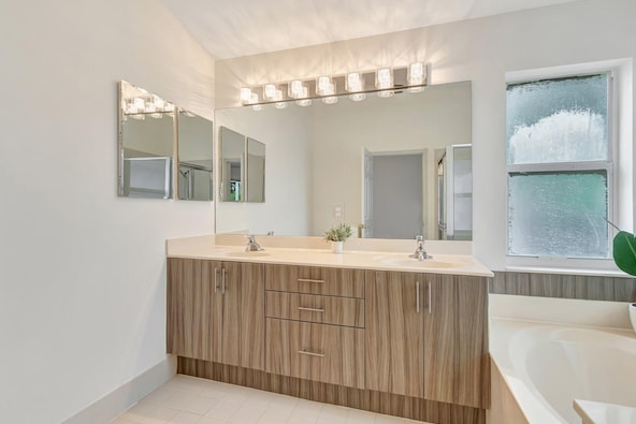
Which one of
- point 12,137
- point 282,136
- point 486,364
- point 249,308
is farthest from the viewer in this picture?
point 282,136

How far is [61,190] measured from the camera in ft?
4.81

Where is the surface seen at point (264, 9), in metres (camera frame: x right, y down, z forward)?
(-0.34, -1.32, 2.02)

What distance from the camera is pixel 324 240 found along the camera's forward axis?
7.83 ft

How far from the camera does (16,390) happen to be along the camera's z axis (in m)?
1.31

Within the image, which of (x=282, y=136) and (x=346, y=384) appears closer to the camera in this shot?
(x=346, y=384)

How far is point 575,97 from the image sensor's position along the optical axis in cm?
203

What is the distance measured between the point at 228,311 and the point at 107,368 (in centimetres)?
67

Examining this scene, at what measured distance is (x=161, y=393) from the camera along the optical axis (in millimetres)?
1986

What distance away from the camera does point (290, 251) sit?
7.70 ft

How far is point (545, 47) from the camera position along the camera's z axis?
1930mm

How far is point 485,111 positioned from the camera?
80.5 inches

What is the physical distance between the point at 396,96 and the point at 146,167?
1.73 m

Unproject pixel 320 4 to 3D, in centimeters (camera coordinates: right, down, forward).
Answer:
(2, -132, 197)

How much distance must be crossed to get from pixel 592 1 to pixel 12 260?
3.28 meters

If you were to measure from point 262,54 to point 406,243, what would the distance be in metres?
1.87

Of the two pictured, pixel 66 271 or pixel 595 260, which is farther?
pixel 595 260

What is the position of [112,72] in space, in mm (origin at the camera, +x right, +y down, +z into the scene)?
(-1137, -773, 1720)

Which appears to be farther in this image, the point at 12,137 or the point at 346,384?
the point at 346,384

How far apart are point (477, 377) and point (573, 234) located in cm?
119

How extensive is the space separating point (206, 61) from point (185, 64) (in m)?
0.29

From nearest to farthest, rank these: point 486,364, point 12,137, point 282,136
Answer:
1. point 12,137
2. point 486,364
3. point 282,136

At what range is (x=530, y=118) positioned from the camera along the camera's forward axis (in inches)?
83.1
